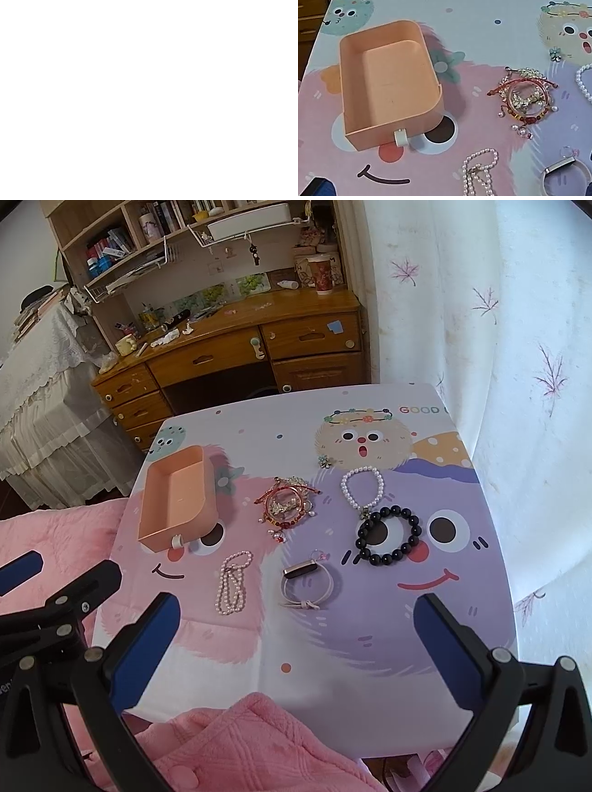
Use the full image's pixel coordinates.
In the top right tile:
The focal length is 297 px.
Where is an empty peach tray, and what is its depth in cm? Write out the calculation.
Pixel: (389, 84)
Endpoints: (341, 96), (434, 70)
Size in pixels = √((434 - 341)² + (96 - 70)²) = 97 px
True size ≈ 14.2 cm
Depth = focal length · true size / size in pixels = 297 · 14.2 / 97 = 43.5 cm
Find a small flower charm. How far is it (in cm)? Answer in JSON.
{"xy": [555, 54], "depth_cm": 45.6}
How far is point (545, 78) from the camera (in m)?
0.436
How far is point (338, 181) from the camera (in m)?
0.359
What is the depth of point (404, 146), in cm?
38.4
